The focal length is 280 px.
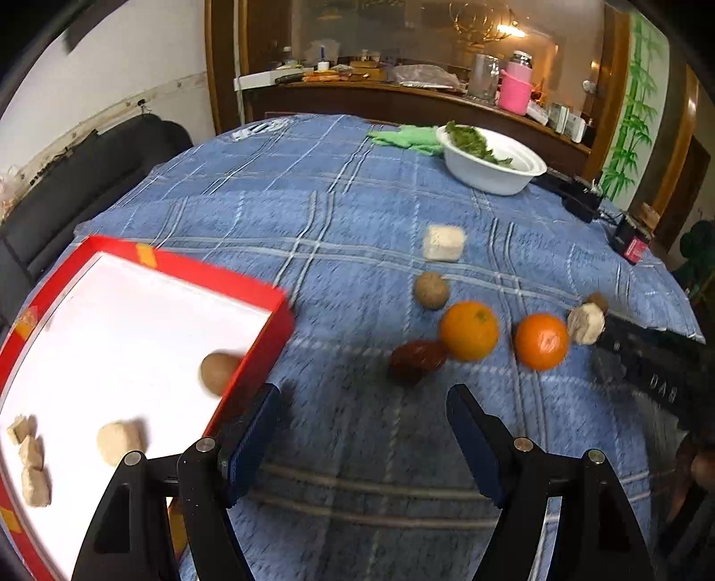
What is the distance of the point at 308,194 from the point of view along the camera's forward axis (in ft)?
0.71

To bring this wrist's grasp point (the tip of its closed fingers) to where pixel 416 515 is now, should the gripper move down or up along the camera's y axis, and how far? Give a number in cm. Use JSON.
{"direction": "down", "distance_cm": 5.1}

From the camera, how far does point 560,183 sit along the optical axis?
0.995 ft

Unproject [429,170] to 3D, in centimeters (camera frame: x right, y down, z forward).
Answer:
(9.2, -19.3, 31.6)

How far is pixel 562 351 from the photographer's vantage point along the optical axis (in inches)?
4.91

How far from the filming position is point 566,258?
205mm

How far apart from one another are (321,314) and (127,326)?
0.14m

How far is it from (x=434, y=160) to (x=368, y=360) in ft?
1.11

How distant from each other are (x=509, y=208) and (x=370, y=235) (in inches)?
7.43

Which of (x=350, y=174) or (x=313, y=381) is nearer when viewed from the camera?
(x=313, y=381)

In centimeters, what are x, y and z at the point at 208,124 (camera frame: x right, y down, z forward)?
(-80.1, -102.3, 102.9)

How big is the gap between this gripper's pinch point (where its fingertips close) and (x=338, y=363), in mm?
19

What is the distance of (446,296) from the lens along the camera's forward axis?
158mm

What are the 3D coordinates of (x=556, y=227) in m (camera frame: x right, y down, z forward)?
(0.236, -0.108, 0.254)

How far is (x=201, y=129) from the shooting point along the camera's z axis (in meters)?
1.01

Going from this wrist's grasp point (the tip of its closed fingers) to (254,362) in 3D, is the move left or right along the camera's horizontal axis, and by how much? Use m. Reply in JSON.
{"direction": "left", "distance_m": 0.047}

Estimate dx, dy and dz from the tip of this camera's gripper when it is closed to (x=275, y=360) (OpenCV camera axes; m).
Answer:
(-0.043, -0.012, 0.008)

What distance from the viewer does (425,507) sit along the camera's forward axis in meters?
0.10

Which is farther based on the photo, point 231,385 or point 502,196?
point 502,196

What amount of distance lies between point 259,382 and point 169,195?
30.2 cm

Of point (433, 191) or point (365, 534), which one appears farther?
point (433, 191)

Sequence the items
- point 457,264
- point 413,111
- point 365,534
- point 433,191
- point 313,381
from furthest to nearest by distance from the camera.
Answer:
1. point 413,111
2. point 433,191
3. point 457,264
4. point 313,381
5. point 365,534

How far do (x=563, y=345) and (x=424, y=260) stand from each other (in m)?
0.11

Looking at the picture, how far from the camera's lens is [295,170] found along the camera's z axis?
0.29 m

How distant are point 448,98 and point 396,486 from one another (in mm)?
761

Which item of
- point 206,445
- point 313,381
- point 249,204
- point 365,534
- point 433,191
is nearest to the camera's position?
point 206,445

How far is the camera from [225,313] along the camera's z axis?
155 mm
